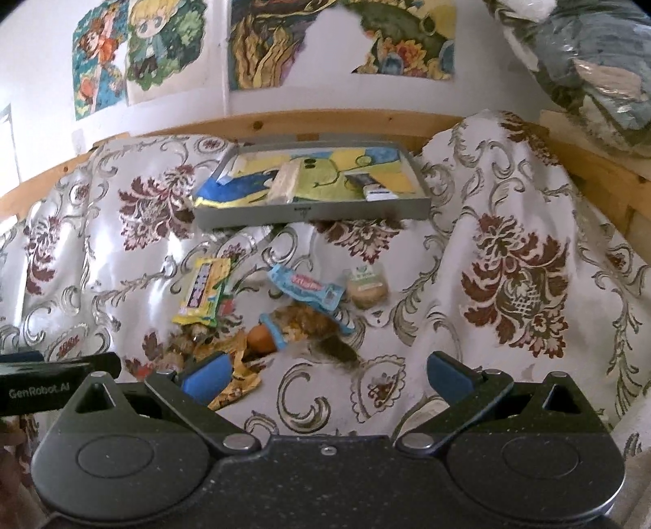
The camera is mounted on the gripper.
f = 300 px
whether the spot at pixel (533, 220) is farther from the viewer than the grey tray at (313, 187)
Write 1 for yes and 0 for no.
0

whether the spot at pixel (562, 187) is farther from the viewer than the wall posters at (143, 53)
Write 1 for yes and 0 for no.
0

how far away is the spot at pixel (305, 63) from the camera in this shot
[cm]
56.7 cm.

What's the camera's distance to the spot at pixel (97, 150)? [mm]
463 mm.

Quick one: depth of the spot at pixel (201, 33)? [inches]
20.1 in.

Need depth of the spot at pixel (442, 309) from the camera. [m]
0.276 m.

